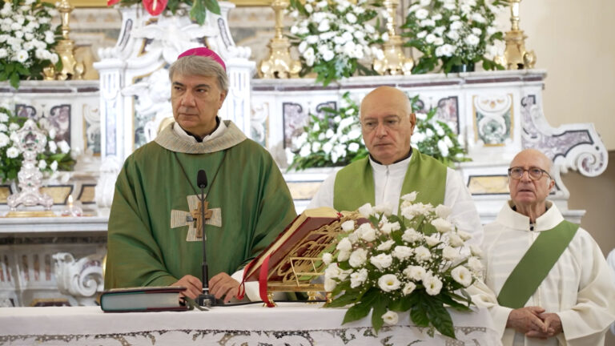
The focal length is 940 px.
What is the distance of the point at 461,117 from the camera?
7160mm

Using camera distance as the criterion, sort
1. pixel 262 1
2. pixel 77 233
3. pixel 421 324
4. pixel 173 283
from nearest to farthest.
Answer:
1. pixel 421 324
2. pixel 173 283
3. pixel 77 233
4. pixel 262 1

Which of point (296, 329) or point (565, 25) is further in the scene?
point (565, 25)

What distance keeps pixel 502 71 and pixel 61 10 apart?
356cm

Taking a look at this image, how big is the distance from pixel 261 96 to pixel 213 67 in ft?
10.6

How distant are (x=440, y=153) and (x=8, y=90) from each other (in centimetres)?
340

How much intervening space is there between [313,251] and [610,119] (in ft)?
18.2

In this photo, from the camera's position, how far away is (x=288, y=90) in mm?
7309

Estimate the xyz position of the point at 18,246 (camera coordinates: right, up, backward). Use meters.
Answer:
(-2.15, -0.55, -6.98)

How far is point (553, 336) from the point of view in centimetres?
439

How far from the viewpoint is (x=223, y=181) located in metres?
4.16

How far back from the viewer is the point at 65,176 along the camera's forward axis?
7.18 m

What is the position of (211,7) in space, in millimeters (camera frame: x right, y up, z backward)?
(-730, 1251, -7094)

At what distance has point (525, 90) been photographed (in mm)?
7102

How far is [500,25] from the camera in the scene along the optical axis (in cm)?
834

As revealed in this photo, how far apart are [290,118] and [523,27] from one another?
2.58m

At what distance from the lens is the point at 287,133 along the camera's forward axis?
7.28 m

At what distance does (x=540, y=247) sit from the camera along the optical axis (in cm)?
467

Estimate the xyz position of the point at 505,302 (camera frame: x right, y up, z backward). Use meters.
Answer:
(0.96, -0.63, -4.56)

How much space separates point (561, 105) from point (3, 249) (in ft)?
16.1

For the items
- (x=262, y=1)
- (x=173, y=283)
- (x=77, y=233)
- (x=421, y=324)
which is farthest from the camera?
(x=262, y=1)

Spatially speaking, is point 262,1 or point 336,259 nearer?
point 336,259

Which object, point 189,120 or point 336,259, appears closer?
point 336,259
